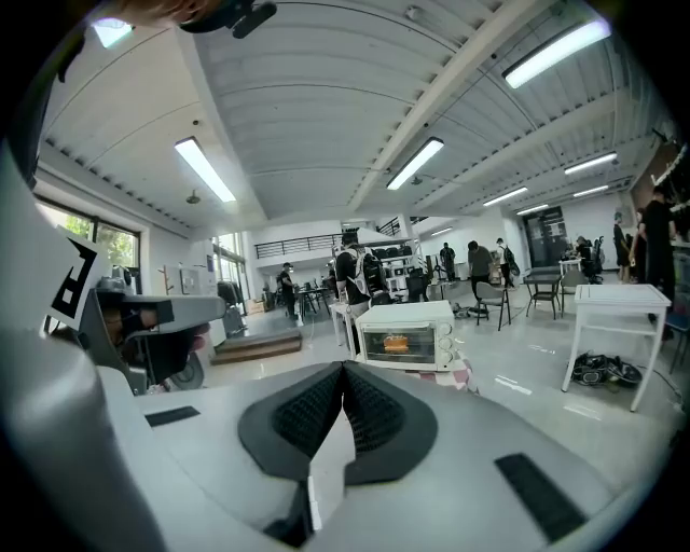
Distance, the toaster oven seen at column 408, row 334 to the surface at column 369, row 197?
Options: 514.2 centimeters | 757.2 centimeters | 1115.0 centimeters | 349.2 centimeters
349.2 centimeters

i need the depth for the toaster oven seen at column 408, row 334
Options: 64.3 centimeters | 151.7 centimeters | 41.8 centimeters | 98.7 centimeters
64.3 centimeters

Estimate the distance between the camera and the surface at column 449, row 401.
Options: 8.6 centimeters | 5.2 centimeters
5.2 centimeters

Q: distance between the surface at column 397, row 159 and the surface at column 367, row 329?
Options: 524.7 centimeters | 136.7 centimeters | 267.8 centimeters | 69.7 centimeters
267.8 centimeters

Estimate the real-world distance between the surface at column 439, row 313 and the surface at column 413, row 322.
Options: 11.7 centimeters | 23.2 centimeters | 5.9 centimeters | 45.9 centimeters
11.7 centimeters

